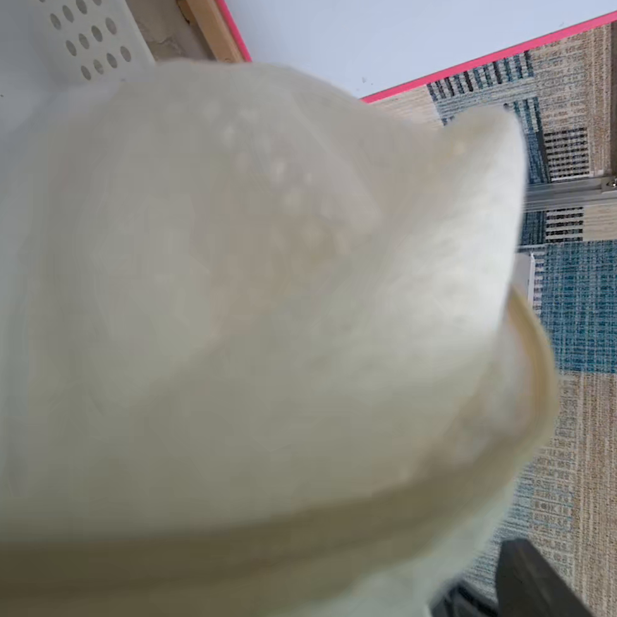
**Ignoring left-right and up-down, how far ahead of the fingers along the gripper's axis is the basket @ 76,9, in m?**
In the gripper's forward direction, the gap from the tips to the basket @ 76,9 measures 0.223 meters.

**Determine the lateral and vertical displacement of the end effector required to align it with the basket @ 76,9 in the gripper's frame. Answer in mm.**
In the tool frame, pointing the fingers straight at the basket @ 76,9 calls for a shift of 165 millimeters left and 126 millimeters up.

